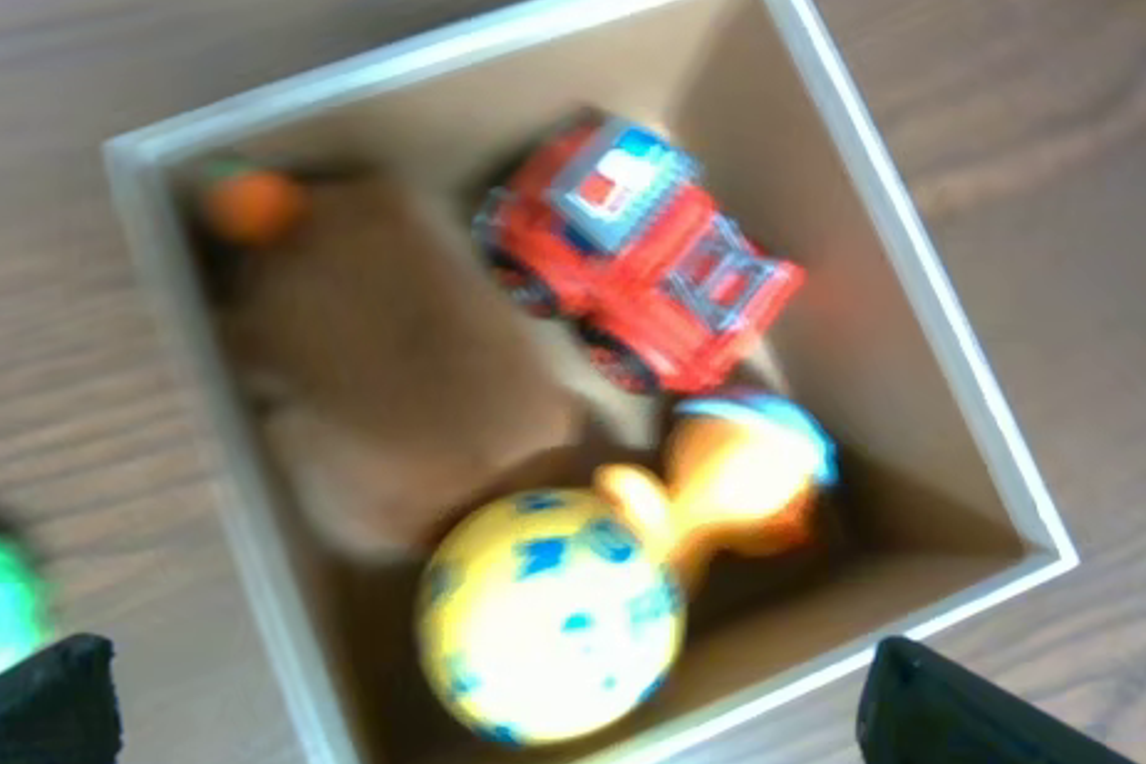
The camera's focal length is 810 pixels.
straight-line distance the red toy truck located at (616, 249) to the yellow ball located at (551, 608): 11.0 cm
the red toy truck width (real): 6.0 cm
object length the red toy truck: 9.3 cm
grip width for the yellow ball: 6.3 cm
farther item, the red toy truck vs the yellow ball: The red toy truck
